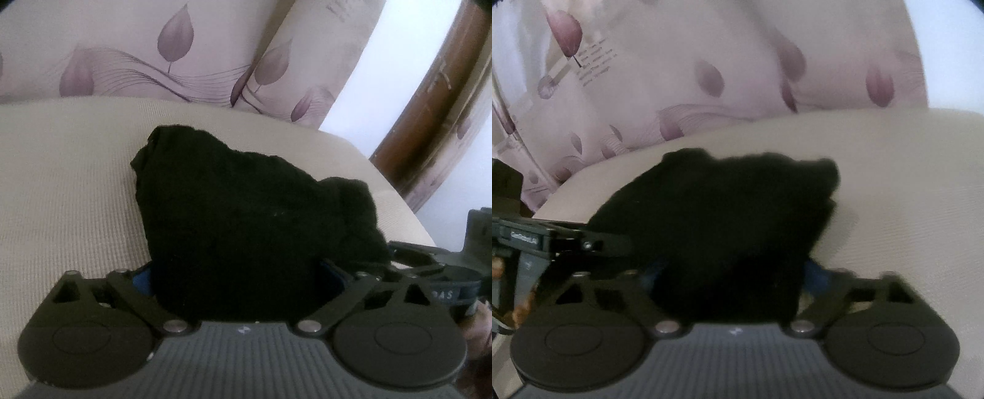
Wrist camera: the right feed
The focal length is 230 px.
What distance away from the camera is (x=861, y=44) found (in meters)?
0.241

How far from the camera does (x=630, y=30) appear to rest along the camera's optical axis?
32.3 cm

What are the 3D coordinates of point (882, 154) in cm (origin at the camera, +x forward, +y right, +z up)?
(22.7, 17.6, 6.0)

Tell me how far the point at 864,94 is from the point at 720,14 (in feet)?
0.890

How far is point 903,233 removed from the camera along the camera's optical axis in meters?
0.152

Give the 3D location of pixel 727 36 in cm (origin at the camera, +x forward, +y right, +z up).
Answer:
(31.1, -1.1, 28.4)

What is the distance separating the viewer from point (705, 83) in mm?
388

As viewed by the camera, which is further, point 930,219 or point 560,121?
point 560,121

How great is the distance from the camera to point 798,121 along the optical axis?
0.344 m

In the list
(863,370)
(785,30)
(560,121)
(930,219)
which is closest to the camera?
(863,370)

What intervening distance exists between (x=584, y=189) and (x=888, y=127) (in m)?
0.657

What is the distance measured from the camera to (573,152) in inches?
25.44

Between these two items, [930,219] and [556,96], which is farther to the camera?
[556,96]

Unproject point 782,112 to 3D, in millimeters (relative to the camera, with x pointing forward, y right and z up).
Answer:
(385, 88, 169)

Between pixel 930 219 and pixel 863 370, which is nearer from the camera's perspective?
pixel 863 370

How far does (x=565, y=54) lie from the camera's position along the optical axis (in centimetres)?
31.4

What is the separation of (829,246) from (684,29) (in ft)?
1.340

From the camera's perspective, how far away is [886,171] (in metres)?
0.205

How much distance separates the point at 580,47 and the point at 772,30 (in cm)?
39.2

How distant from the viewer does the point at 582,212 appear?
38.9cm

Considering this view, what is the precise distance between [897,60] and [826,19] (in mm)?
132

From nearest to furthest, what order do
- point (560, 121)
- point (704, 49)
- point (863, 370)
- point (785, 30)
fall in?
point (863, 370), point (785, 30), point (704, 49), point (560, 121)

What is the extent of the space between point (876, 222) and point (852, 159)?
98 mm
